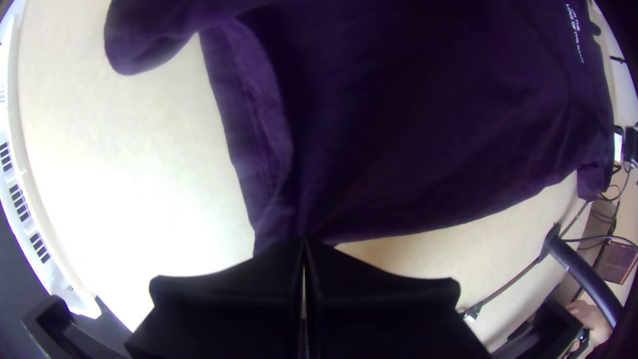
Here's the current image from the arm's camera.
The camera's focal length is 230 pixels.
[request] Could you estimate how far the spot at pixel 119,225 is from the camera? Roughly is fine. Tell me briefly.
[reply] Maybe 0.15 m.
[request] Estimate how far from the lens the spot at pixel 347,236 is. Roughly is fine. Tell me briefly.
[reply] About 0.14 m.
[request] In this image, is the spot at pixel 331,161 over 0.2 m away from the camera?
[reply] no
